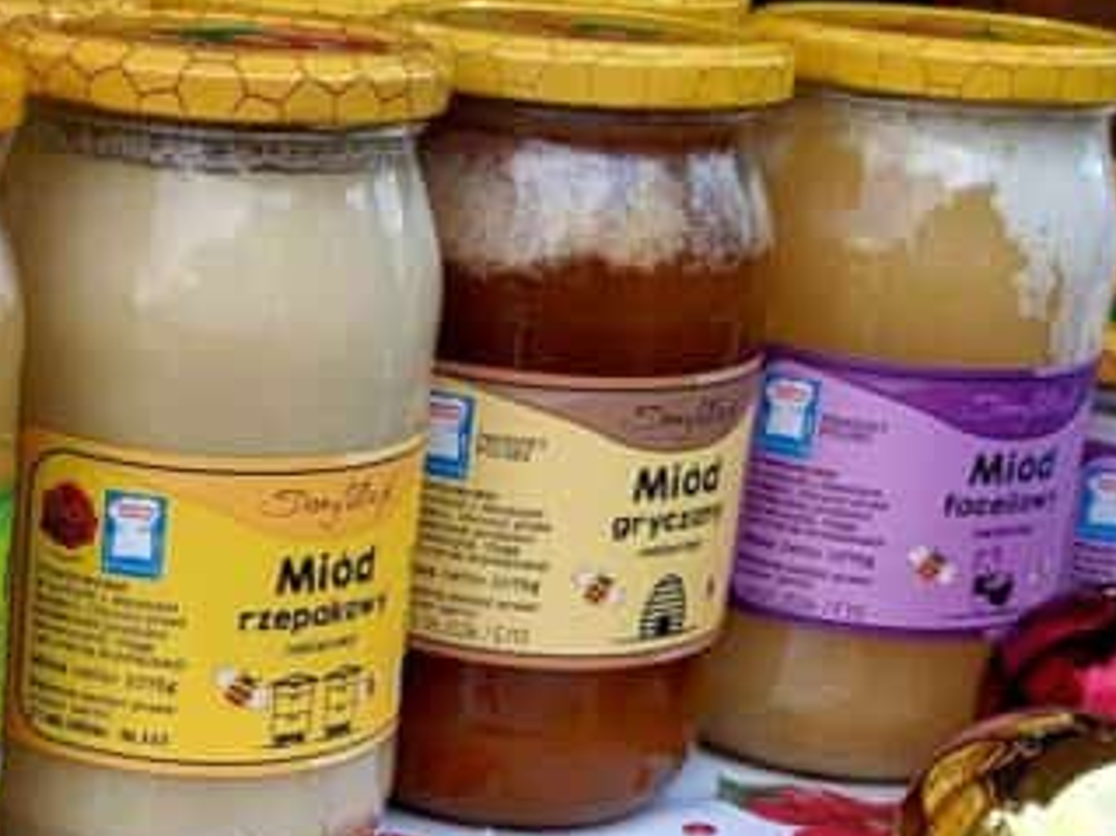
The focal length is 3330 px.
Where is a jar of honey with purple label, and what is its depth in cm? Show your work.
Pixel: (918, 369)
Edges: (837, 771), (988, 19)
Apparent size = √((988 - 837)² + (771 - 19)²) = 767 px
Real size ≈ 14.5 cm
Distance = focal length · real size / apparent size = 3330 · 14.5 / 767 = 63.0 cm
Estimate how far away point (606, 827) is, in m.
0.637
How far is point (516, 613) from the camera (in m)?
0.599
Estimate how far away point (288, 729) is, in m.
0.559
